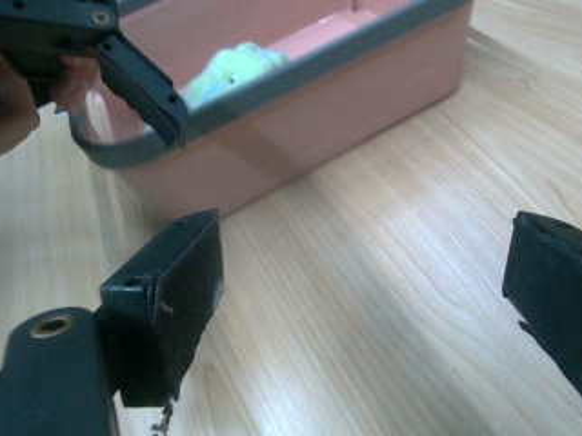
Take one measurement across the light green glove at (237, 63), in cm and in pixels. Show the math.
Physical size ≈ 6.6 cm
Edge pixels: (188, 88), (268, 49)
Apparent size = √((268 − 188)² + (88 − 49)²) = 89 px
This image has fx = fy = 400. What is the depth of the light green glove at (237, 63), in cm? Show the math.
Distance from the camera = focal length × physical size / apparent size = 400 × 6.6 / 89 = 29.7 cm
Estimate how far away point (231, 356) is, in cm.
21.6
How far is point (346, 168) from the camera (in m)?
0.279
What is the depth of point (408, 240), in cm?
23.5
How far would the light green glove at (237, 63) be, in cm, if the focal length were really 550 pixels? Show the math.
Distance from the camera = focal length × physical size / apparent size = 550 × 6.6 / 89 = 40.8 cm
